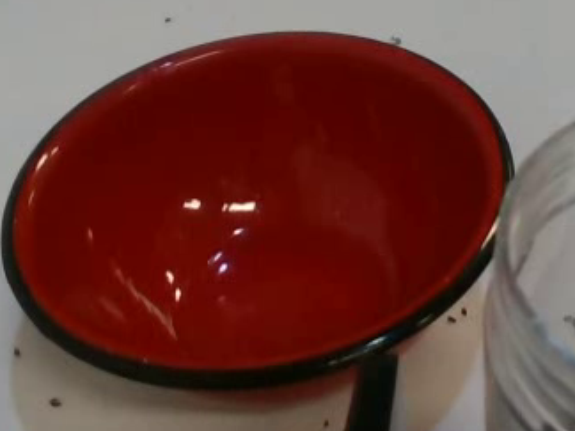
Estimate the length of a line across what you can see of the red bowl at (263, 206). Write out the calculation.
Physical span ≈ 15.1 cm
Edges: (4, 266), (508, 154)
Span in the image = sqrt((508 - 4)^2 + (266 - 154)^2) = 516 px
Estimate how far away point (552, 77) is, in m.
0.454
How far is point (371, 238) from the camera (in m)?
0.379
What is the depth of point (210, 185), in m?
0.385
